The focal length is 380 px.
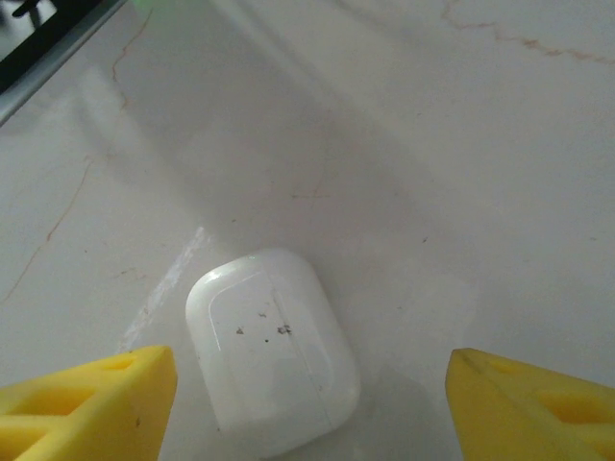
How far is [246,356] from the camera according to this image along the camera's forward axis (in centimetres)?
11.1

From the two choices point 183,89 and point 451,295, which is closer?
point 451,295

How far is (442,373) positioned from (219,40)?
0.578ft

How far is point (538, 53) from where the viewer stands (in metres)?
0.182

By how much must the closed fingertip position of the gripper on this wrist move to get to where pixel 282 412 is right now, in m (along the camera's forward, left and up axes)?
(0.013, 0.008, -0.018)

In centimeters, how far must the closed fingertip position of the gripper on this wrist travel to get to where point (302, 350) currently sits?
1.8

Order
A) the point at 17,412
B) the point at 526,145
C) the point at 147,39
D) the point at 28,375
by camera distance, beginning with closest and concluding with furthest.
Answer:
the point at 17,412 < the point at 28,375 < the point at 526,145 < the point at 147,39

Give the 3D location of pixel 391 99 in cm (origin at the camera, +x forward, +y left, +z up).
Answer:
(17.1, -3.9, 6.0)

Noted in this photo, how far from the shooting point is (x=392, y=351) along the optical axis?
130 millimetres

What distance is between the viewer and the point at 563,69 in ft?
0.586

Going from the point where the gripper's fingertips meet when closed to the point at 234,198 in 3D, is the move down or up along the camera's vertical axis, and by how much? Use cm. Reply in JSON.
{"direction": "up", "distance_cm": 4.7}

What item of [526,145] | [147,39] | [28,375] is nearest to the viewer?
[28,375]

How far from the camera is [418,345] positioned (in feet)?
0.430

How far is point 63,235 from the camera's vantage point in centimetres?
14.5

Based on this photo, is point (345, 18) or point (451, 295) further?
point (345, 18)

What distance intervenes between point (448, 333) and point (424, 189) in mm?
57

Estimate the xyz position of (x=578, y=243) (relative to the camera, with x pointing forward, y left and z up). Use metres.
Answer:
(0.146, -0.106, -0.005)

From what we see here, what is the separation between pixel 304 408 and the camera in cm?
10.8

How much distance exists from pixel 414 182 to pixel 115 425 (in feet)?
0.426

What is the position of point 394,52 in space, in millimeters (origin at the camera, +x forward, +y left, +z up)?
(181, -43, 86)

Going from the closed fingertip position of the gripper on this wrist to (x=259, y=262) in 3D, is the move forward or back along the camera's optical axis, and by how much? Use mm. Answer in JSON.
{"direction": "forward", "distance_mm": 32}

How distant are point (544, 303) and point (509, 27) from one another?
140 mm

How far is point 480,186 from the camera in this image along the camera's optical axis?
0.507 feet

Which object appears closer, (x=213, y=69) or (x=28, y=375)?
(x=28, y=375)

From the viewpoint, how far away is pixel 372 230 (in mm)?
147

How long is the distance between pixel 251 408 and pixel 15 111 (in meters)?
0.166
